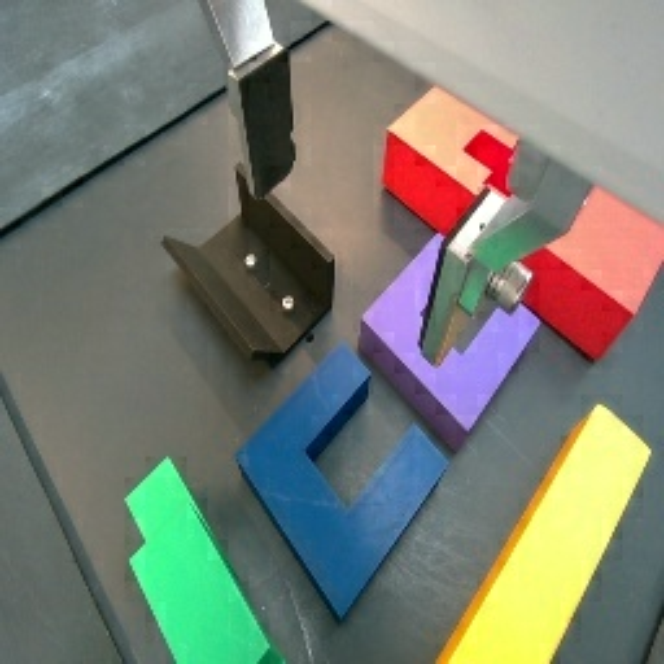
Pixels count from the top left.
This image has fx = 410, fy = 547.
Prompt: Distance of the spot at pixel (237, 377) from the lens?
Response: 32.3 centimetres

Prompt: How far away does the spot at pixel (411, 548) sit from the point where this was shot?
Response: 26.8 centimetres

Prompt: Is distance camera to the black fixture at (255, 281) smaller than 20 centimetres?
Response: no

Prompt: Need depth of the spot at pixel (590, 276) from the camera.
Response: 29.9 centimetres

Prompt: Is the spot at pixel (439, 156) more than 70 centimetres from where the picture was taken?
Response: no

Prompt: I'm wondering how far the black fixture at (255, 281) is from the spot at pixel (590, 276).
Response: 26.5 centimetres

